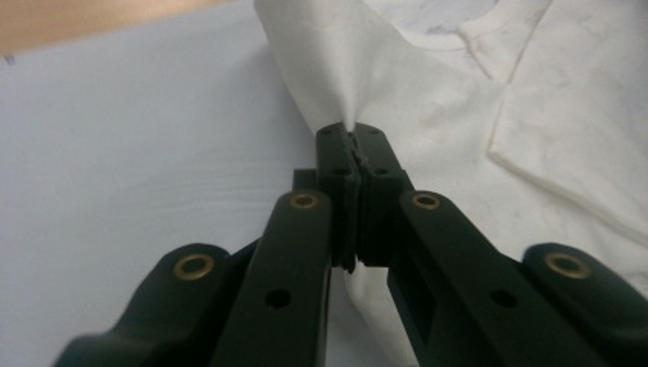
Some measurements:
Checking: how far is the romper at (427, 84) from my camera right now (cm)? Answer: 15.3 cm
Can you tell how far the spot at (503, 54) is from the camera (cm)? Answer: 17.7 cm
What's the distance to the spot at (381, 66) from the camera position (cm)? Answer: 14.1 cm
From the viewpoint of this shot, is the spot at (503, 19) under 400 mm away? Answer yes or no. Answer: yes
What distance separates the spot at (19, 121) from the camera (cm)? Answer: 11.7 cm
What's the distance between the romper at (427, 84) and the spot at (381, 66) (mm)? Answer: 27 mm
